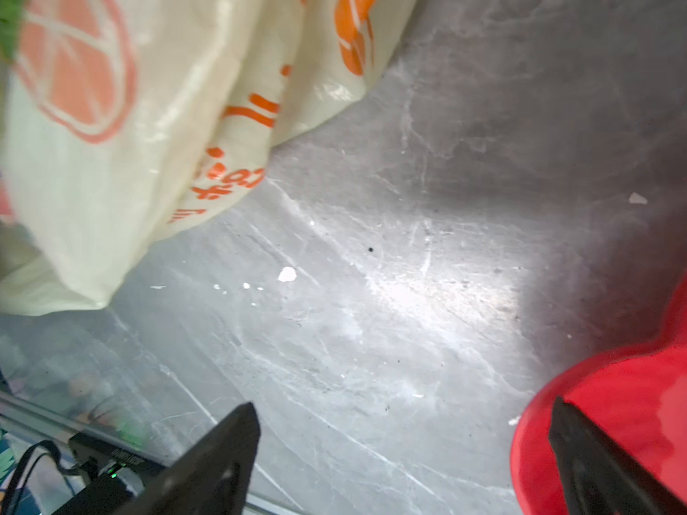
Taking point (520, 413) as the reference, how far behind it is point (50, 338) in depth?
Close to 9.7in.
How much extra depth does point (312, 277) have over point (524, 19)?
By about 3.5in.
Find out if point (221, 82) is farther than 2in from the camera
Reply YES or NO.
YES.
Report the depth value at point (267, 371).
Roughly 9.4in from the viewpoint.
Compute the depth of point (111, 372) in camera coordinates.
14.0in, roughly.
Give the 3D distance separating point (50, 338) and point (520, 413).
Roughly 18.3in in a straight line.
Length of the straight line joining point (221, 82) and point (524, 19)?
Looks like 4.2in.
